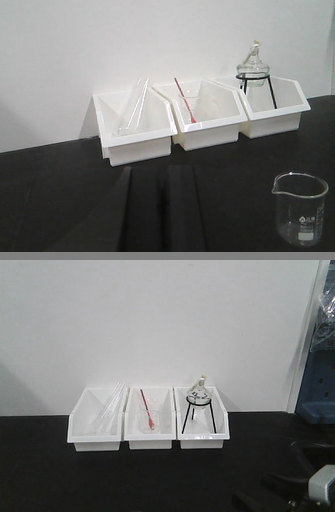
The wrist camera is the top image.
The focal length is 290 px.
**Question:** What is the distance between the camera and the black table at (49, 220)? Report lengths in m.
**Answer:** It's 0.45 m away.

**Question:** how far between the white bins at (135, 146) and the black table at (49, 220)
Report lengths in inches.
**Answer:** The distance is about 8 in.

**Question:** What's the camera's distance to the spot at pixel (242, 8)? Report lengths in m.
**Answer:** It's 0.80 m away.

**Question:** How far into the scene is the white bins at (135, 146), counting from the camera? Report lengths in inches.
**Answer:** Around 24 in.

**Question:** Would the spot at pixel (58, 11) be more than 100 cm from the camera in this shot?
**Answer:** no

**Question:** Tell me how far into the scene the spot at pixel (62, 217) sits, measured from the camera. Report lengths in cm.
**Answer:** The depth is 46 cm.

